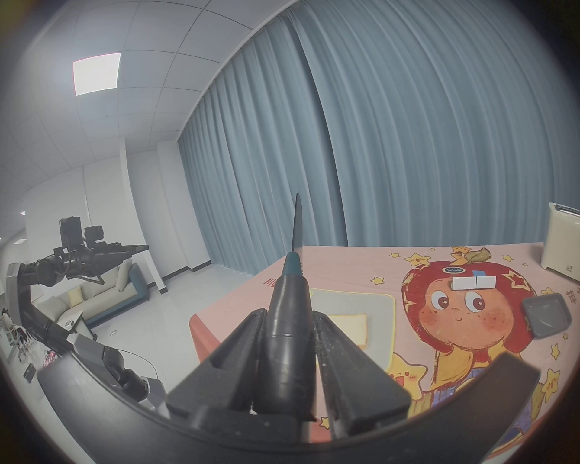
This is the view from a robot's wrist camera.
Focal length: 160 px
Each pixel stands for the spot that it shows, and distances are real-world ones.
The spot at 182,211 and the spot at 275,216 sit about 2.48 m from each other.
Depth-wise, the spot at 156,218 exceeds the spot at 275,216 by 1.04 m.
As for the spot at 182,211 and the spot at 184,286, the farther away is the spot at 182,211.
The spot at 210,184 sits 2.21 m from the camera.
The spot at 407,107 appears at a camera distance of 0.62 m.
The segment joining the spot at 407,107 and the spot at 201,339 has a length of 1.37 m.
